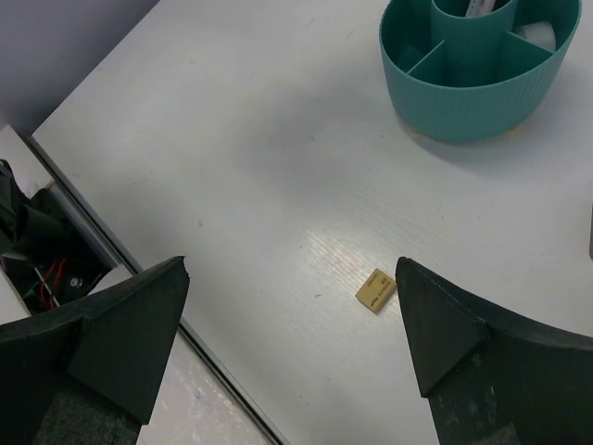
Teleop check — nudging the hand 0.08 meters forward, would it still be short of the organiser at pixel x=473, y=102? yes
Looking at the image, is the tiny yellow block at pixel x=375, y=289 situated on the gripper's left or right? right
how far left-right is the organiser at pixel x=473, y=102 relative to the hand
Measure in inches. 5.3 inches right
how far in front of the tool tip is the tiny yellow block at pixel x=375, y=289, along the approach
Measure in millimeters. approximately 76 millimeters
